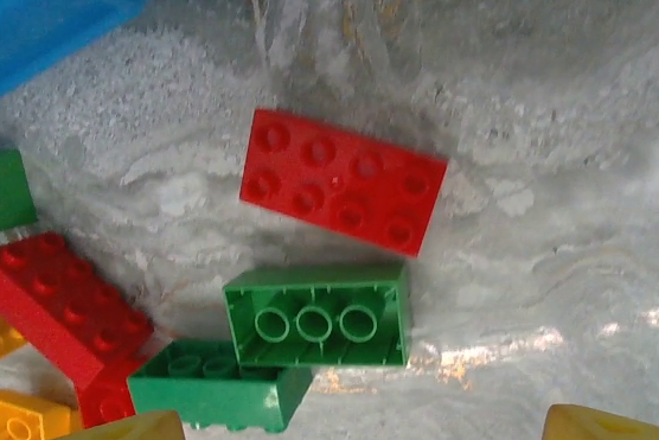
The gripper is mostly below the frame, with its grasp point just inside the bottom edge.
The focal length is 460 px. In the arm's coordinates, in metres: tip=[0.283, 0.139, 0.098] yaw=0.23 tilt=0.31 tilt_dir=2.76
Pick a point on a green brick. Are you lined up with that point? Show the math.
Green brick: pixel (336, 314)
Going straight down, the gripper lands at: (415, 303)
Offset right in the picture ≈ -0.028 m
Offset up in the picture ≈ -0.005 m
Picture right, in the arm's axes = (cos(yaw), sin(yaw)) = (cos(0.23), sin(0.23)) = (0.974, 0.228)
Picture up, in the arm's axes = (-sin(yaw), cos(yaw)) = (-0.228, 0.974)
Move = offset right × picture right + offset up × picture up = -0.028 × (0.974, 0.228) + (-0.005) × (-0.228, 0.974) = (-0.026, -0.011) m
New position = tip + move = (0.283, 0.139) + (-0.026, -0.011) = (0.257, 0.128) m
Length of the move = √((-0.026)² + (-0.011)²) = 0.028 m
Lined up (within 0.02 m)? 0.028 ≥ 0.02, so no
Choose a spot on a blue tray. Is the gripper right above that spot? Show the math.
Blue tray: pixel (38, 14)
Going straight down, the gripper lands at: (415, 303)
Offset right in the picture ≈ -0.096 m
Offset up in the picture ≈ 0.090 m
Picture right, in the arm's axes = (cos(yaw), sin(yaw)) = (cos(0.23), sin(0.23)) = (0.974, 0.228)
Picture up, in the arm's axes = (-sin(yaw), cos(yaw)) = (-0.228, 0.974)
Move = offset right × picture right + offset up × picture up = -0.096 × (0.974, 0.228) + 0.090 × (-0.228, 0.974) = (-0.114, 0.066) m
New position = tip + move = (0.283, 0.139) + (-0.114, 0.066) = (0.169, 0.205) m
Length of the move = √((-0.114)² + 0.066²) = 0.132 m
Lined up (within 0.02 m)? 0.132 ≥ 0.02, so no
